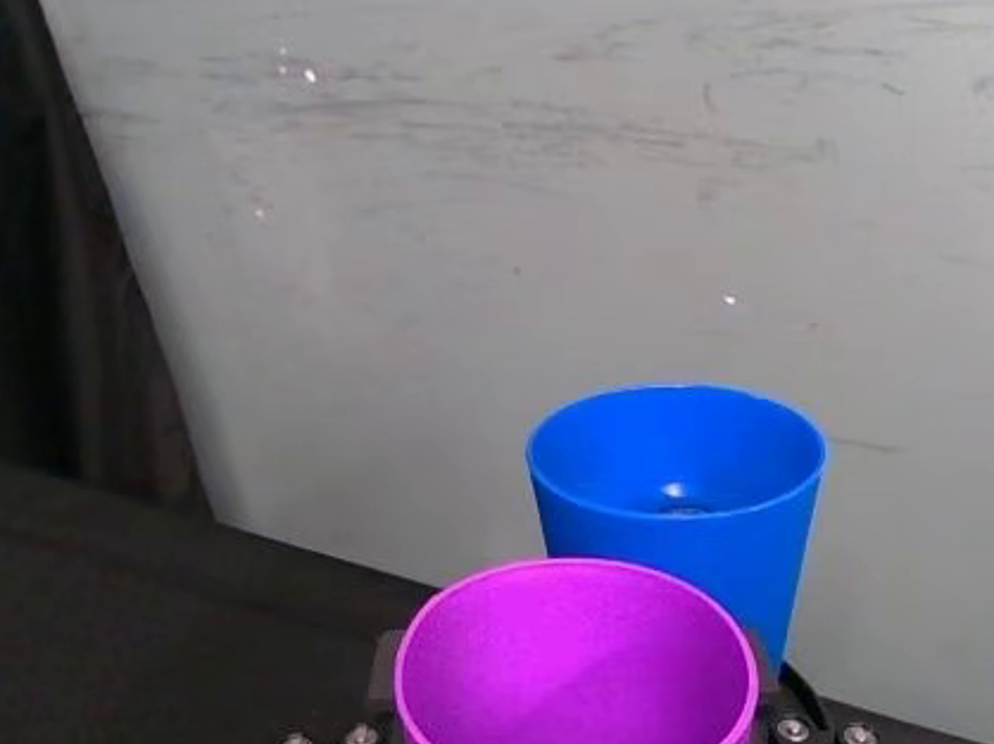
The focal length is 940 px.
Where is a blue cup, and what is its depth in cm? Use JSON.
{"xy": [688, 481], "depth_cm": 23.1}
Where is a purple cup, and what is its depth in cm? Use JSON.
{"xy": [574, 692], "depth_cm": 16.3}
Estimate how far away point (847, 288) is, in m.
0.560
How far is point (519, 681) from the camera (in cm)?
16.2
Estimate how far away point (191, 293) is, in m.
0.886
